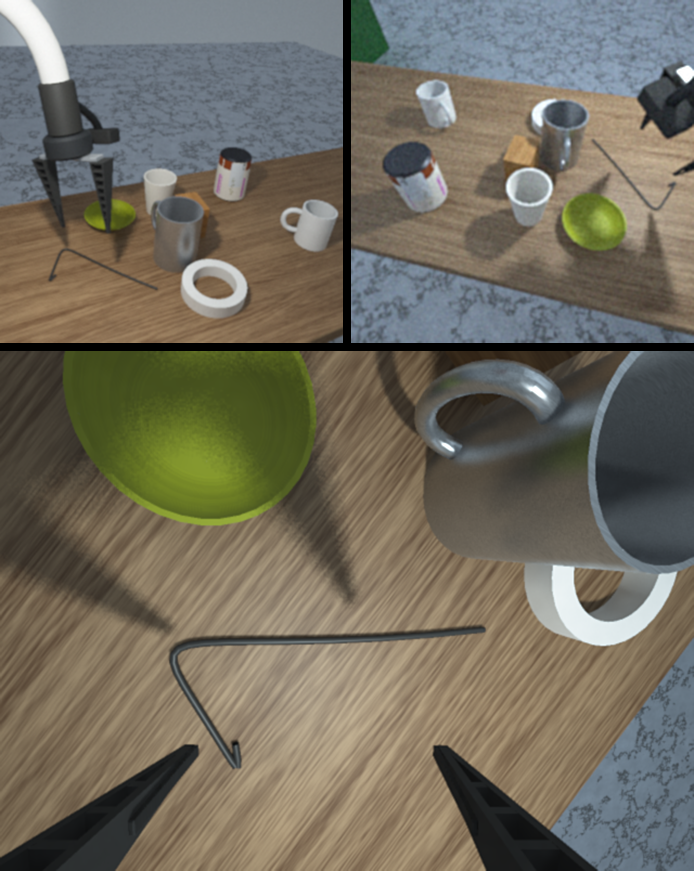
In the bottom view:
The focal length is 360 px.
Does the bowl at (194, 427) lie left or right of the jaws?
left
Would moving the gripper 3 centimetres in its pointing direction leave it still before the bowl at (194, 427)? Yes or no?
yes
